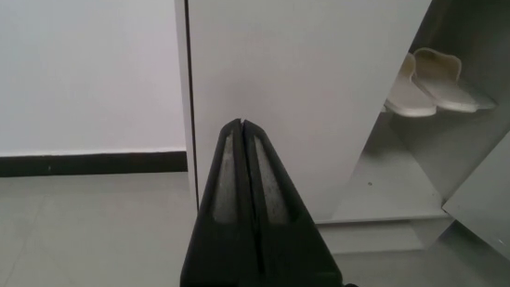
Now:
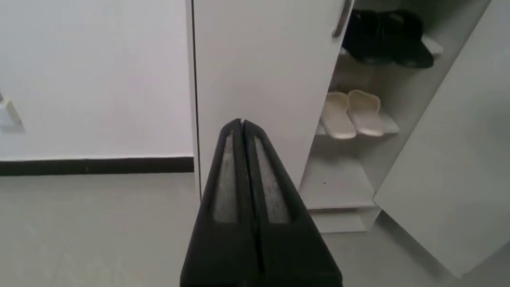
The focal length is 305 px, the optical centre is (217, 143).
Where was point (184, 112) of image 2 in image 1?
[174, 89]
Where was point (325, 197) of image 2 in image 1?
[374, 204]
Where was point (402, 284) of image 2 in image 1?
out of view
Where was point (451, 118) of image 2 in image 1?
out of view
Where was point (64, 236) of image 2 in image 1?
[10, 261]
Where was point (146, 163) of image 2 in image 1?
[126, 161]
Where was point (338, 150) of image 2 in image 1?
[382, 140]
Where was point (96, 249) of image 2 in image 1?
[52, 280]
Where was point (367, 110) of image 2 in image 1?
[439, 77]
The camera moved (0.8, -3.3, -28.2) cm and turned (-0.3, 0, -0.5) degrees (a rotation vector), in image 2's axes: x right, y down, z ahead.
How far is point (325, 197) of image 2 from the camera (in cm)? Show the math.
Match in image 1: (374, 204)
Lens distortion: small
Without the rotation = (374, 204) rotated by (0.3, 0, 0.5) degrees = (373, 204)
Disparity in x = 373 − 325 = 48 px
Pixels from centre = 373 − 217 = 156 px
Depth = (focal length × move right − pixels from centre × move ahead) ÷ disparity = (305 × 0.8 − 156 × (-28.2)) ÷ 48 = (244 − (-4399.2)) ÷ 48 = 4643.2 ÷ 48 = 96.7 cm
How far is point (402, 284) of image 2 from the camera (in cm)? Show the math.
Match in image 1: out of view, so can't triangulate
Depth by eye ≈ 93.2 cm
